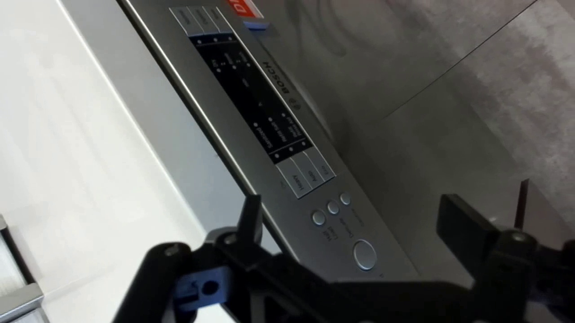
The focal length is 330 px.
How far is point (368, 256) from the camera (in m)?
0.241
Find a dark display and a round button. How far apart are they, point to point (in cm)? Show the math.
Dark display: pixel (284, 140), depth ≈ 25.0 cm
Round button: pixel (364, 252), depth ≈ 24.1 cm
Offset in the image plane ≈ 10.1 cm
Depth offset = 25.0 - 24.1 = 0.9 cm
Distance = √(offset in the image plane² + depth offset²) = √(10.1² + 0.9²) = 10.1 cm
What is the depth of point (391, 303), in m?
0.087
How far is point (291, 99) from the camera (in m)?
0.277
